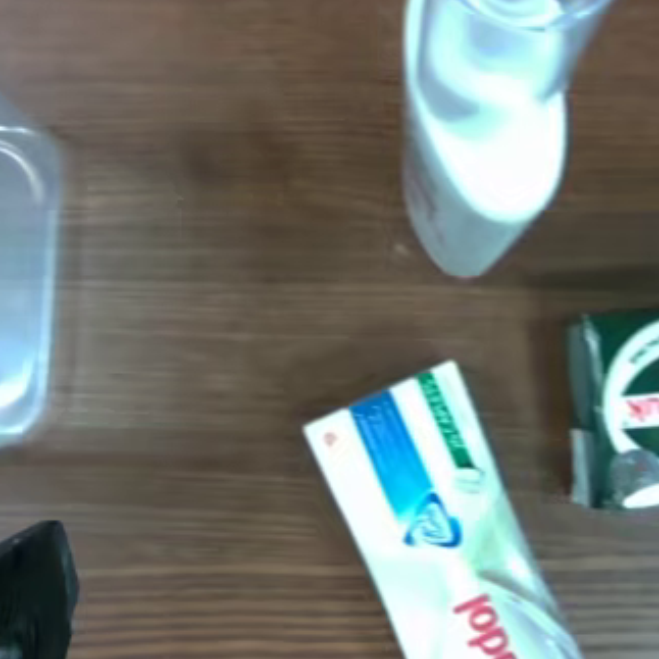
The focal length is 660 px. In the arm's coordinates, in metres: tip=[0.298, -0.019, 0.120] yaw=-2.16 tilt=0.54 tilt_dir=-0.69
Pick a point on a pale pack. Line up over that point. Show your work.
Pale pack: at (402, 451)
Going straight down, the gripper lands at: (388, 468)
Offset right in the image: about 0.004 m
Offset up in the image: about 0.004 m
Image right, in the arm's axes = (cos(yaw), sin(yaw)) = (cos(-2.16), sin(-2.16)) = (-0.556, -0.831)
Image up, in the arm's axes = (-sin(yaw), cos(yaw)) = (0.831, -0.556)
Move = offset right * image right + offset up * image up = 0.004 * (-0.556, -0.831) + 0.004 * (0.831, -0.556) = (0.001, -0.006) m
New position = tip + move = (0.298, -0.019) + (0.001, -0.006) = (0.299, -0.025) m
Length of the move = sqrt(0.001^2 + (-0.006)^2) = 0.006 m
Lined up before moving (within 0.02 m)? 0.006 < 0.02, so yes
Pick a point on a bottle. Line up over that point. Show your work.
Bottle: at (507, 7)
Going straight down, the gripper lands at: (388, 468)
Offset right in the image: about 0.015 m
Offset up in the image: about 0.084 m
Image right, in the arm's axes = (cos(yaw), sin(yaw)) = (cos(-2.16), sin(-2.16)) = (-0.556, -0.831)
Image up, in the arm's axes = (-sin(yaw), cos(yaw)) = (0.831, -0.556)
Move = offset right * image right + offset up * image up = 0.015 * (-0.556, -0.831) + 0.084 * (0.831, -0.556) = (0.061, -0.059) m
New position = tip + move = (0.298, -0.019) + (0.061, -0.059) = (0.359, -0.078) m
Length of the move = sqrt(0.061^2 + (-0.059)^2) = 0.085 m
Lined up before moving (within 0.02 m)? 0.085 >= 0.02, so no
